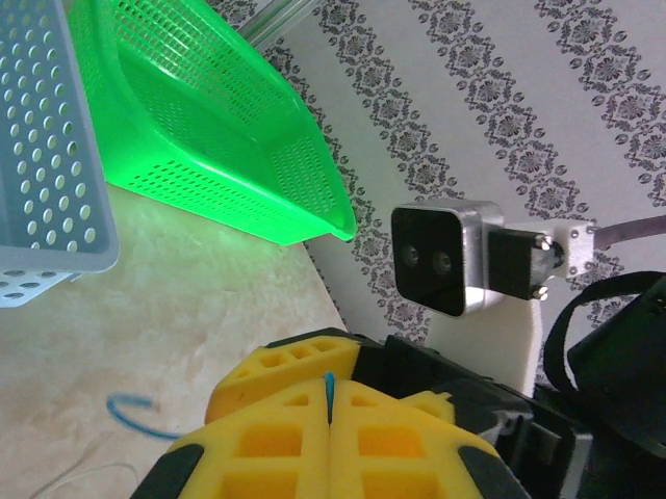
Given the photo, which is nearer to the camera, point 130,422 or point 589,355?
point 589,355

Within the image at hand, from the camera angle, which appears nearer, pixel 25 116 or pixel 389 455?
pixel 389 455

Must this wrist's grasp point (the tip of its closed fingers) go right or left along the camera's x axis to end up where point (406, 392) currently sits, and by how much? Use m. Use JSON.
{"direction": "right", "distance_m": 0.032}

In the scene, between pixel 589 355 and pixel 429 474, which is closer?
pixel 429 474

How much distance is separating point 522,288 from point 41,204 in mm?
267

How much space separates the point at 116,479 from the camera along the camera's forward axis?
24.3cm

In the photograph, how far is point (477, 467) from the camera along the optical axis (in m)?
0.06

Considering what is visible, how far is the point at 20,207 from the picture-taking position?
0.26 metres

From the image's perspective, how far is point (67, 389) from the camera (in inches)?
9.61

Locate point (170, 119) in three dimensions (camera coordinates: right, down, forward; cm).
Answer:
(-17.8, -15.3, 46.5)

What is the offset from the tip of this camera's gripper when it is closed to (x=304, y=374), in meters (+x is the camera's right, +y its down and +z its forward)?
(-0.009, 0.011, 0.060)

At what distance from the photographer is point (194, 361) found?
0.34 metres

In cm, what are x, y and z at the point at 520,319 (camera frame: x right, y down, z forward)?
(7.2, 2.5, 15.0)

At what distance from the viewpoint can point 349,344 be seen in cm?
16.9

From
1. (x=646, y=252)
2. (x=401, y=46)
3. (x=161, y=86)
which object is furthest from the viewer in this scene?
(x=401, y=46)

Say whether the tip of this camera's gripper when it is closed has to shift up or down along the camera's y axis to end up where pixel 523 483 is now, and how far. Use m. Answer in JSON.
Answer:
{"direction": "down", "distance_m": 0.041}

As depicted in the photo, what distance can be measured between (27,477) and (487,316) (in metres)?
0.24

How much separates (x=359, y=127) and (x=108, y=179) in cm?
42.8

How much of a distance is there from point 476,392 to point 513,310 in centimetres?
3.8

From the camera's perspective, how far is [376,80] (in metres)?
0.65

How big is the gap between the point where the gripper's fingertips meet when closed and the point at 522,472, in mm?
84

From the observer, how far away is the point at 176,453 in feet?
0.20

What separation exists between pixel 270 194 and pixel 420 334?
393 millimetres

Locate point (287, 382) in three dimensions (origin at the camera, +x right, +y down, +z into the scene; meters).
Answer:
(-0.014, 0.047, 0.149)

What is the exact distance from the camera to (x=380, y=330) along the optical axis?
0.68 m

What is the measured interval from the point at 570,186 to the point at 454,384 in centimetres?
53.7

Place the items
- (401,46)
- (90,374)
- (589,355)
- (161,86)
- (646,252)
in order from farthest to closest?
(401,46) > (646,252) > (161,86) > (90,374) > (589,355)
